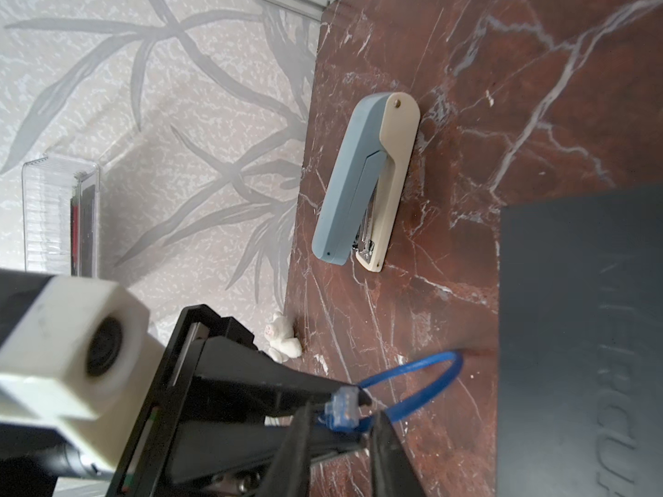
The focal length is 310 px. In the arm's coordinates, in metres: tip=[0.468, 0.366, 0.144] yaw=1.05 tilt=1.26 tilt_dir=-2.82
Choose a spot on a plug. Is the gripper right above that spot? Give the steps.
Plug: at (343, 410)
Where the gripper would land: (552, 390)
Offset right in the image ≈ -0.031 m
Offset up in the image ≈ -0.005 m
Image right, in the arm's axes = (cos(yaw), sin(yaw)) = (cos(1.05), sin(1.05)) = (0.498, 0.867)
Image up, in the arm's axes = (-sin(yaw), cos(yaw)) = (-0.867, 0.498)
Move = offset right × image right + offset up × image up = -0.031 × (0.498, 0.867) + (-0.005) × (-0.867, 0.498) = (-0.011, -0.029) m
New position = tip + move = (0.468, 0.366) + (-0.011, -0.029) = (0.457, 0.337) m
Distance to move = √((-0.011)² + (-0.029)²) = 0.031 m
Lined up (within 0.02 m)? 0.031 ≥ 0.02, so no
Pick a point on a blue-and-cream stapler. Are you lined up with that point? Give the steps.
Blue-and-cream stapler: at (364, 179)
Where the gripper would land: (552, 390)
Offset right in the image ≈ -0.124 m
Offset up in the image ≈ 0.140 m
Image right, in the arm's axes = (cos(yaw), sin(yaw)) = (cos(1.05), sin(1.05)) = (0.498, 0.867)
Image up, in the arm's axes = (-sin(yaw), cos(yaw)) = (-0.867, 0.498)
Move = offset right × image right + offset up × image up = -0.124 × (0.498, 0.867) + 0.140 × (-0.867, 0.498) = (-0.183, -0.038) m
New position = tip + move = (0.468, 0.366) + (-0.183, -0.038) = (0.285, 0.328) m
Distance to move = √((-0.183)² + (-0.038)²) = 0.187 m
Lined up (within 0.02 m)? 0.187 ≥ 0.02, so no
